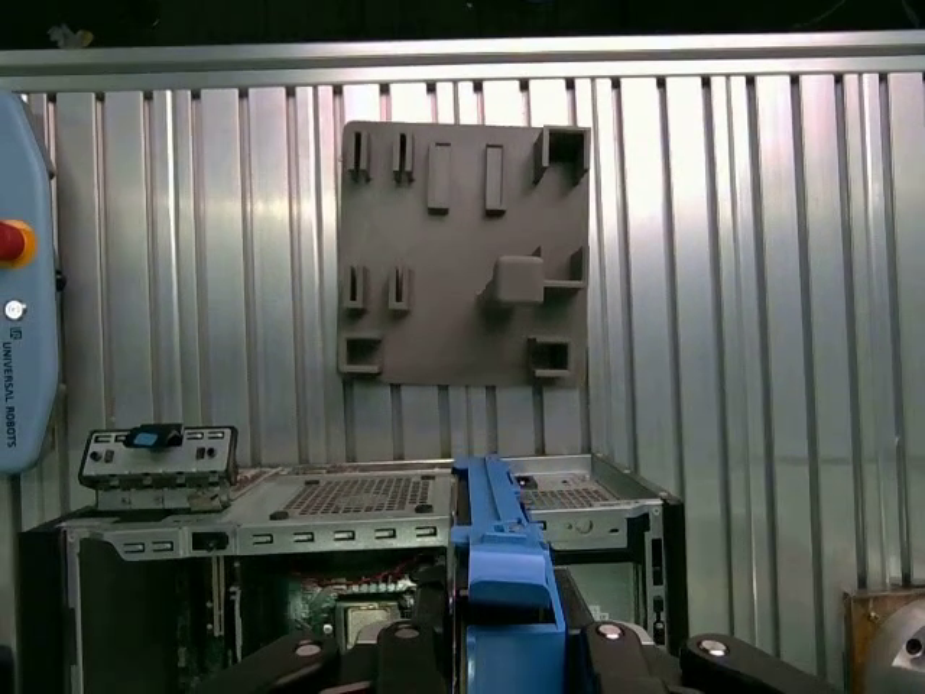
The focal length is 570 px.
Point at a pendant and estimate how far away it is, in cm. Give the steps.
Pixel: (25, 289)
Opposite edges: (29, 117), (29, 467)
Size in the image = 467 - 117 = 350 px
Actual size ≈ 26.8 cm
Depth = focal length × actual size / size in the image = 570 × 26.8 / 350 = 43.6 cm
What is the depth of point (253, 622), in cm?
40.5
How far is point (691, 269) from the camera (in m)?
0.490
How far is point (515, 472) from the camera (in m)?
0.465
